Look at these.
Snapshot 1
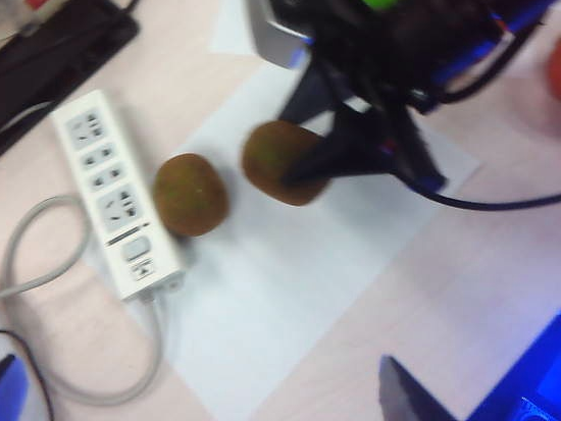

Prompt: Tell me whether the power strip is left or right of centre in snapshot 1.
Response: left

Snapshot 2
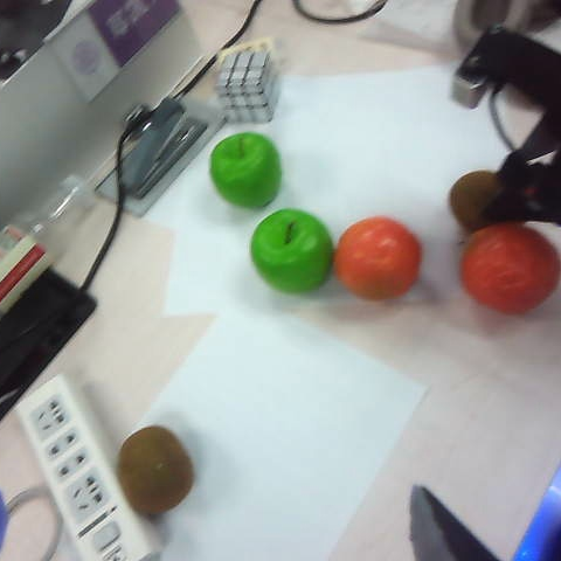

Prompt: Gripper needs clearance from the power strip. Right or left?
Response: right

